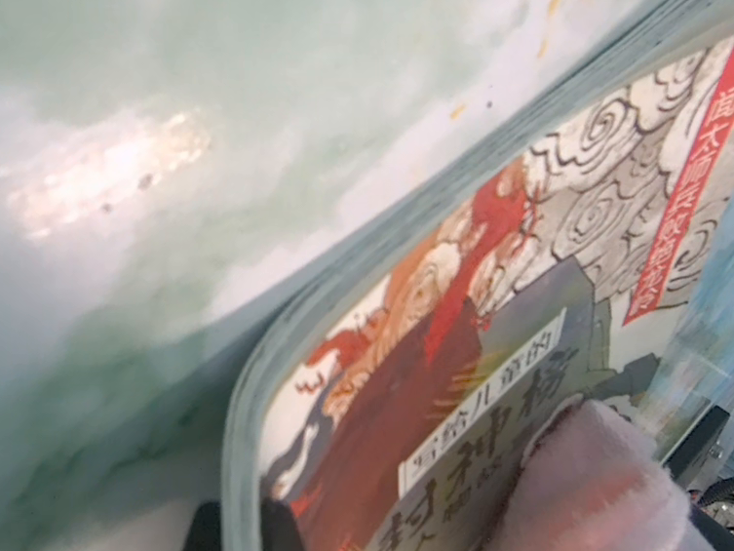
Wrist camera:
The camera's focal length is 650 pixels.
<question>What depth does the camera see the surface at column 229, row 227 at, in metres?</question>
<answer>0.076 metres</answer>
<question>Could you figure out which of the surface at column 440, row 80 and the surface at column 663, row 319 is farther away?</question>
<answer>the surface at column 663, row 319</answer>
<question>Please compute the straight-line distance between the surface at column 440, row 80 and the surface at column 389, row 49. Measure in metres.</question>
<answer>0.014 metres</answer>
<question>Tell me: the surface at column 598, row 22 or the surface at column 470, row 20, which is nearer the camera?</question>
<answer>the surface at column 470, row 20</answer>
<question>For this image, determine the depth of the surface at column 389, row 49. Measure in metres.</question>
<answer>0.082 metres</answer>
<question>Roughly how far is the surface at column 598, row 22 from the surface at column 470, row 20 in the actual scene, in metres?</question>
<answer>0.039 metres</answer>
